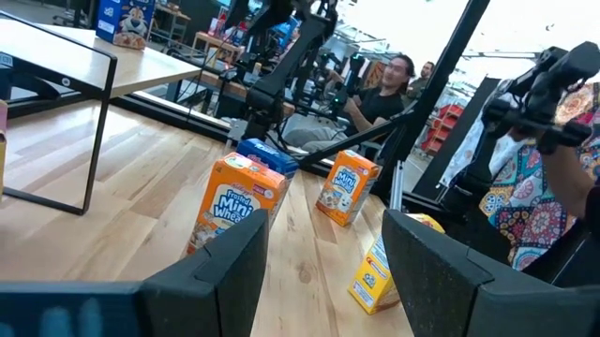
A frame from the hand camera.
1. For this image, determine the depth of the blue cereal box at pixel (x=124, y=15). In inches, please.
20.2
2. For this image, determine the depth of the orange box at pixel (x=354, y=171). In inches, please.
21.7
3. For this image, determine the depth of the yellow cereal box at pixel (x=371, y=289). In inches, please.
14.7
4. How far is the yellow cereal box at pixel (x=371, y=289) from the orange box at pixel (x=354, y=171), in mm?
231
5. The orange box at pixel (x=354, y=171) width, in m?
0.081
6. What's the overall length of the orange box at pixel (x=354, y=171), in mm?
131
